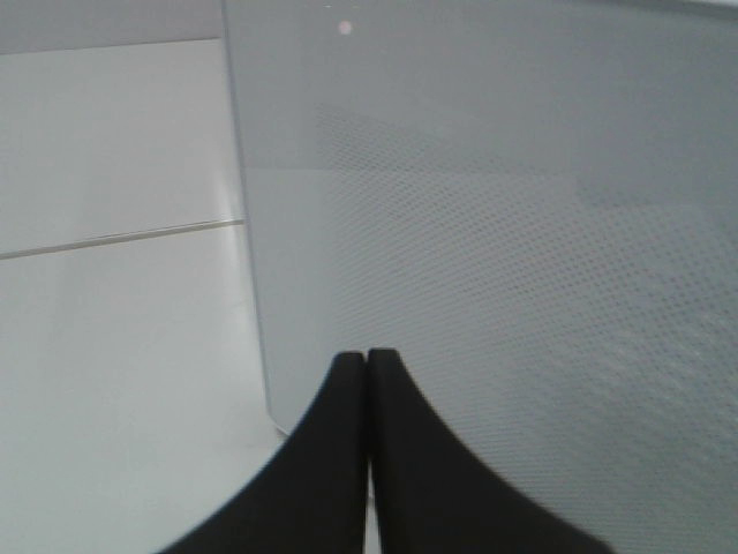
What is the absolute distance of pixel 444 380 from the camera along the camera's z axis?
212 mm

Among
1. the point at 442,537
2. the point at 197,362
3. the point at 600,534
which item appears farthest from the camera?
the point at 197,362

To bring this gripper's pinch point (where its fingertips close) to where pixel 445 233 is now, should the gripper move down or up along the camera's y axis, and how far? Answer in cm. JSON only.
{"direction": "up", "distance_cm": 3.8}

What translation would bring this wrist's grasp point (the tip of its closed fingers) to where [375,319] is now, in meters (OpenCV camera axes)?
(0.003, -0.005, 0.105)

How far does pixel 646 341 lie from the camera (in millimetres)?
151

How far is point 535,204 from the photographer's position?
6.18 inches

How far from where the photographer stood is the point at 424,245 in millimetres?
191

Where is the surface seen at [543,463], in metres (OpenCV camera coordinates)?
(0.061, 0.072, 0.196)

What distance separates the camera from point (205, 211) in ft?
1.685

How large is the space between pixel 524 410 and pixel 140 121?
0.530m

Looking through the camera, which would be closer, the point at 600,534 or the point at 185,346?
the point at 600,534

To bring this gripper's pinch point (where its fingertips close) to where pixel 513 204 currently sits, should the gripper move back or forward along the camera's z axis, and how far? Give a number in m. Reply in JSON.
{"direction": "forward", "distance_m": 0.041}

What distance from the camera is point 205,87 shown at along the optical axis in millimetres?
644

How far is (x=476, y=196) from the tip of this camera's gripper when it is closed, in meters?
0.076

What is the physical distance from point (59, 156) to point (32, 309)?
0.607ft

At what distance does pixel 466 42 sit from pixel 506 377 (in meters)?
0.107

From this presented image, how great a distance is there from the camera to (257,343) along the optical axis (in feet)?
1.306

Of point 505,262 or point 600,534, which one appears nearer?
point 505,262

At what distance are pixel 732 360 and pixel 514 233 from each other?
0.061m

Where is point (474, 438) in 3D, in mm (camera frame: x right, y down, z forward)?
(41, 70, 216)

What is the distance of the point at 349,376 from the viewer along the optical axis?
103 mm

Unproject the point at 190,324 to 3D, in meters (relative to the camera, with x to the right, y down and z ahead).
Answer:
(-0.128, 0.053, 0.416)

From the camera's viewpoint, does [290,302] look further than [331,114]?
Yes

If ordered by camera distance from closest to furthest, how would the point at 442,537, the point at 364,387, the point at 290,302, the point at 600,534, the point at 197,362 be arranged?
the point at 442,537 → the point at 364,387 → the point at 600,534 → the point at 290,302 → the point at 197,362

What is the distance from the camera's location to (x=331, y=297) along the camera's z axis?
9.45 inches

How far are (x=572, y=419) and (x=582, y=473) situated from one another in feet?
0.071

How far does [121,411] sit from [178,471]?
0.063 meters
